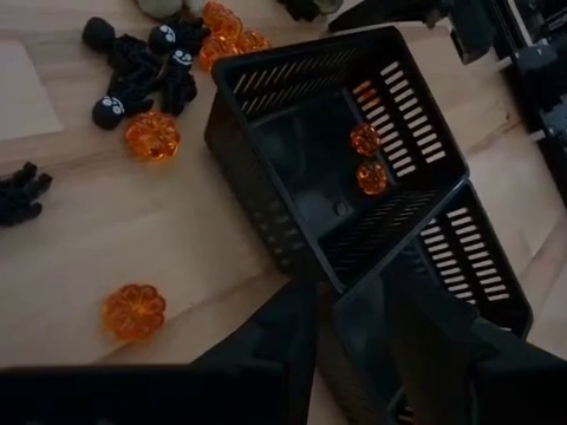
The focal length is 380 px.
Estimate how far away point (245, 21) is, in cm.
24.5
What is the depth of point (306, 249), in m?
0.165
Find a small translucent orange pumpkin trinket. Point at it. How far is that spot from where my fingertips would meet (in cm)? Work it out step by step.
Where the fingertips would meet: pixel (357, 282), depth ≈ 11.0 cm
Small translucent orange pumpkin trinket: pixel (136, 305), depth ≈ 15.6 cm
Ahead = object depth - fingertip depth = 15.6 - 11.0 = 4.6 cm
Right of the fingertips ≈ -8.6 cm
Down from the fingertips ≈ 1.7 cm
Straight-line distance = √(ahead² + right² + down²) = √(4.6² + (-8.6)² + 1.7²) = 9.9 cm
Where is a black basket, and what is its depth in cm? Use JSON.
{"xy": [307, 89], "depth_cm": 24.1}
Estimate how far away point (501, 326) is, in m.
0.266
